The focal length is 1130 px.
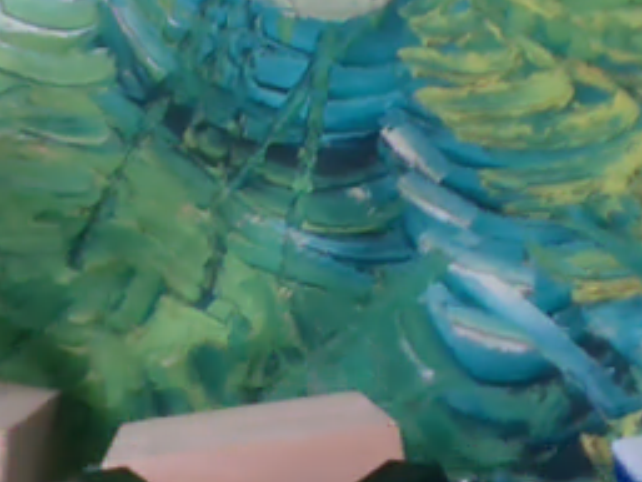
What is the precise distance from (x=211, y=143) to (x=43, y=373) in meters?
0.08

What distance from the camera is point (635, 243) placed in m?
0.33

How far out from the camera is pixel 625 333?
12.86 inches

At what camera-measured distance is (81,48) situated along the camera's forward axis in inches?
12.66

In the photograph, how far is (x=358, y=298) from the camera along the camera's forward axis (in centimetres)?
32.5

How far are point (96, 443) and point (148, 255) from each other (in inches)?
2.18

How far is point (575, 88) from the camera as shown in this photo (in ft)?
1.06

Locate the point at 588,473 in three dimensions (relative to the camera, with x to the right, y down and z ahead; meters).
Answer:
(0.075, 0.065, 0.328)

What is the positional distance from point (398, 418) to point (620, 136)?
0.10 metres

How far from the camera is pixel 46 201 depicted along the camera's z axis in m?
0.32

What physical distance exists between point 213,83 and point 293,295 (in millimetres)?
65

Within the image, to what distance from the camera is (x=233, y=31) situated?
1.055 feet

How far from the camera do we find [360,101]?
321 mm

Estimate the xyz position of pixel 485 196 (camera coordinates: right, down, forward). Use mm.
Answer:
(47, -13, 325)

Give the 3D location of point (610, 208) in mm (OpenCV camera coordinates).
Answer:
(82, -9, 325)

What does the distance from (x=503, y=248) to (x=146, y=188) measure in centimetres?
10.4

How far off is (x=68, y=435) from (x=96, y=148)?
8.3 centimetres

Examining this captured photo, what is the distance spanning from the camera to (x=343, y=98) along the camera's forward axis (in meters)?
0.32
